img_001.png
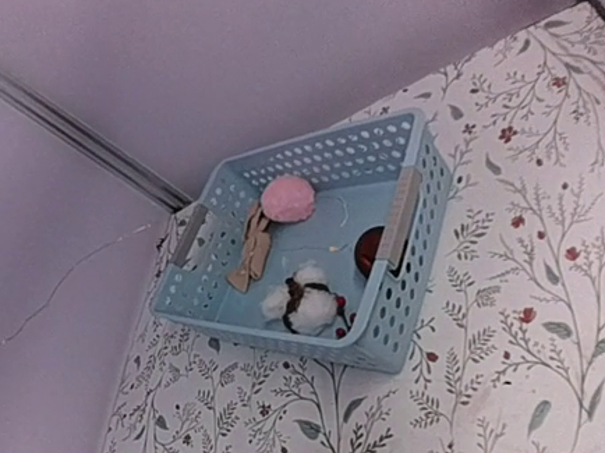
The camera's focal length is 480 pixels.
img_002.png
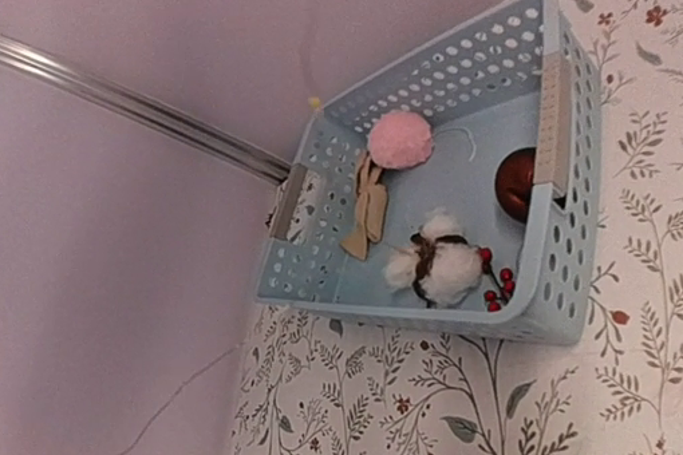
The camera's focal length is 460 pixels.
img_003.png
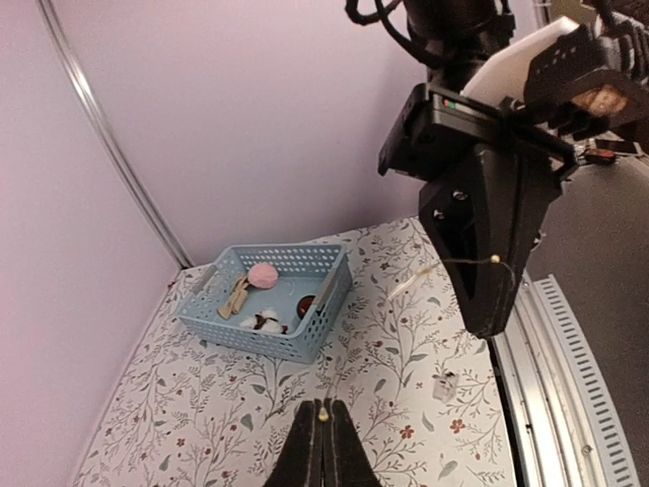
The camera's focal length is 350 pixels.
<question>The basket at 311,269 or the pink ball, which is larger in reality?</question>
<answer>The basket.</answer>
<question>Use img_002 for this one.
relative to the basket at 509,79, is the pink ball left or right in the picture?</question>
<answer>Left.</answer>
